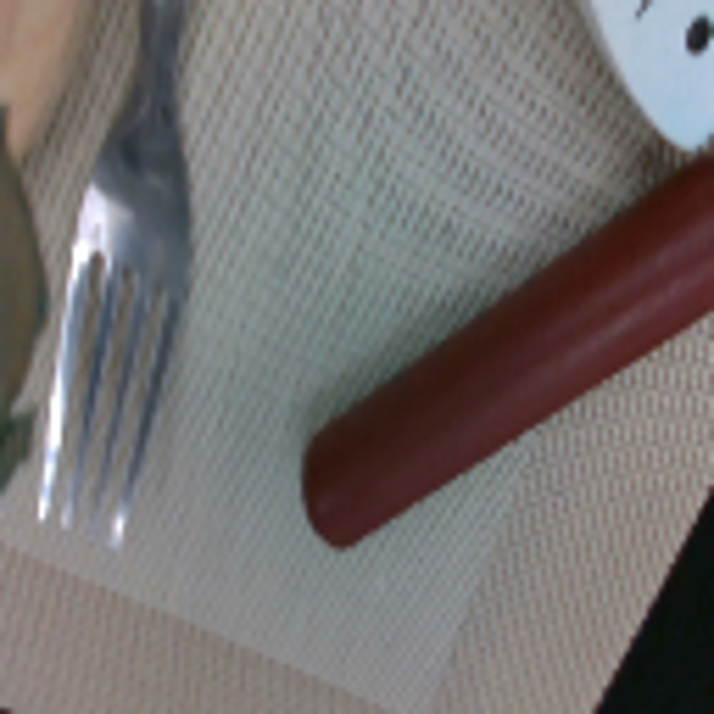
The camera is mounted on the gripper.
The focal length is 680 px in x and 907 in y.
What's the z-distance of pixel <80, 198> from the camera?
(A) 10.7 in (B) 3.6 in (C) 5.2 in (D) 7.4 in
(C)
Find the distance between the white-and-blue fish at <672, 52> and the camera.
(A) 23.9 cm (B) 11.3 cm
(B)
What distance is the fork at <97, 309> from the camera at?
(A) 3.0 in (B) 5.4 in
(B)
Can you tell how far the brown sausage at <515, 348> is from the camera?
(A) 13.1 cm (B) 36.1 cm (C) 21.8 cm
(A)
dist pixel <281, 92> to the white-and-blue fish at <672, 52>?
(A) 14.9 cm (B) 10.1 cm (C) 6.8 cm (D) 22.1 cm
(C)
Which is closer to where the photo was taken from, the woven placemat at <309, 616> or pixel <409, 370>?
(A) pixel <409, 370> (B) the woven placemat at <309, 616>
(A)
